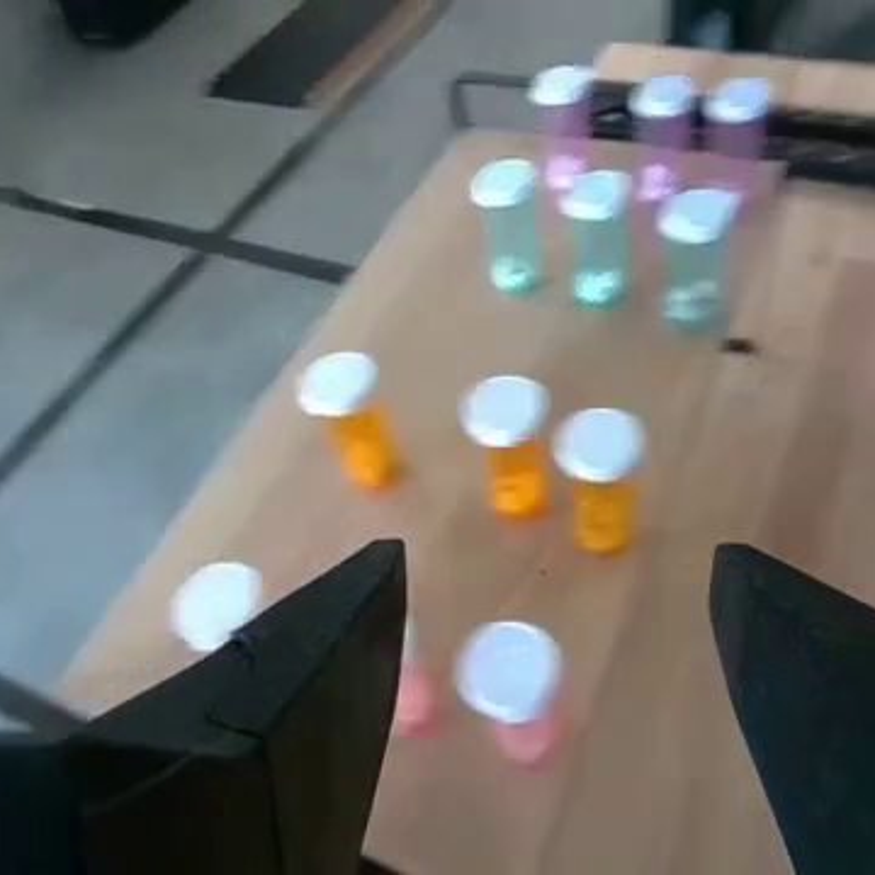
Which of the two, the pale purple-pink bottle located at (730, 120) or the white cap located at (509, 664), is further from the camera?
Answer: The pale purple-pink bottle
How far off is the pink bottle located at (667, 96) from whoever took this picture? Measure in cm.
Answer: 38.9 centimetres
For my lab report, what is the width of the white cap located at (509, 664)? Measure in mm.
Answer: 29 millimetres
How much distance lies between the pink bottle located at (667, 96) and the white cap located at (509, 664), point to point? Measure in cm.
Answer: 30.0 centimetres
